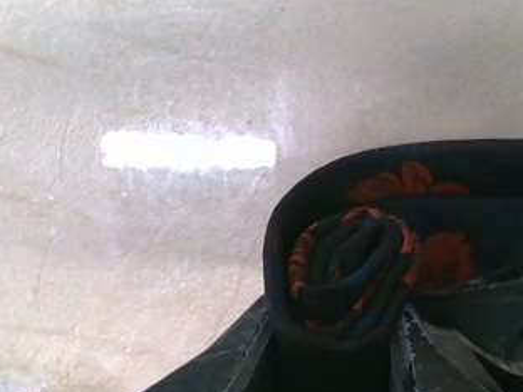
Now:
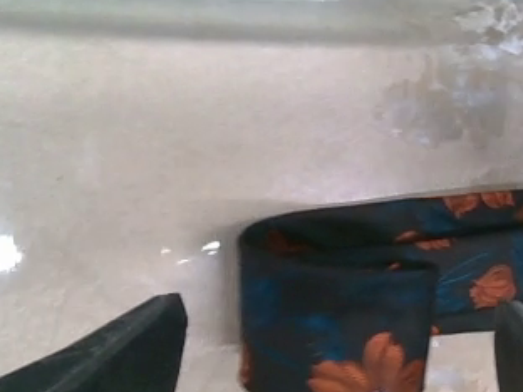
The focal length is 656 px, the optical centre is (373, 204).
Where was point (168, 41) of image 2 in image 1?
out of view
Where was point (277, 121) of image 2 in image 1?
[503, 67]
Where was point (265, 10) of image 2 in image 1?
out of view
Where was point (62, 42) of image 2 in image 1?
out of view
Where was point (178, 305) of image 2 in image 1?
on the gripper
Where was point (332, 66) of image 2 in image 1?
out of view
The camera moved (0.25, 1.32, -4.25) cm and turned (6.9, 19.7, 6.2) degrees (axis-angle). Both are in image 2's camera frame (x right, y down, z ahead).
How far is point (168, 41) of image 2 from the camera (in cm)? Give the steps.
In image 1: out of view, so can't triangulate
Estimated depth: about 21.4 cm
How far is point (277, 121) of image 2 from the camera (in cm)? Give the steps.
In image 1: (503, 67)
Lens distortion: small
Corrected for the turn = (503, 67) rotated by (-6.9, -19.7, -6.2) degrees = (264, 148)
Parallax in y = 148 - 121 = 27 px
Pixels from centre = 148 - 204 = -56 px
Depth = (focal length * move down - pixels from centre * move ahead) / parallax = (656 * 1.32 - (-56) * (-4.25)) / 27 = (865.92 - 238) / 27 = 627.92 / 27 = 23.3 cm
